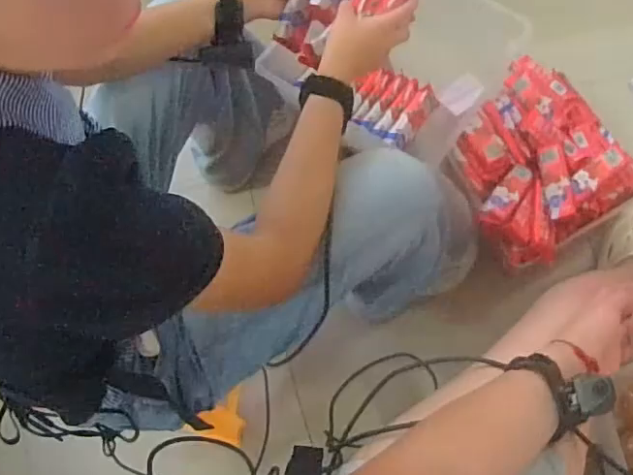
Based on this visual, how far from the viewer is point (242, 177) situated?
116.8cm

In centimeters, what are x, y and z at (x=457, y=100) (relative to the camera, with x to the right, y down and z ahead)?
(22.6, -22.1, 92.7)

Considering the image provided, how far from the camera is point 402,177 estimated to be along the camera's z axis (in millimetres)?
616

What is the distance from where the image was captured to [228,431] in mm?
967

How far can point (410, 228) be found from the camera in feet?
2.090

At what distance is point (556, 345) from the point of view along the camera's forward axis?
501 millimetres

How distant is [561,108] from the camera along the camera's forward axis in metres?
0.983

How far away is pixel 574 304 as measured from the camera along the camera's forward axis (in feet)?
1.899

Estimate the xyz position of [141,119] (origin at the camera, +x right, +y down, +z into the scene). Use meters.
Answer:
(-0.228, -0.143, 0.734)

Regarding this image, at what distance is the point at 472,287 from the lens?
1.023m

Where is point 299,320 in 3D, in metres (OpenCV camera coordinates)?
(-0.020, 0.089, 0.642)

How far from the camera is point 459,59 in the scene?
918mm
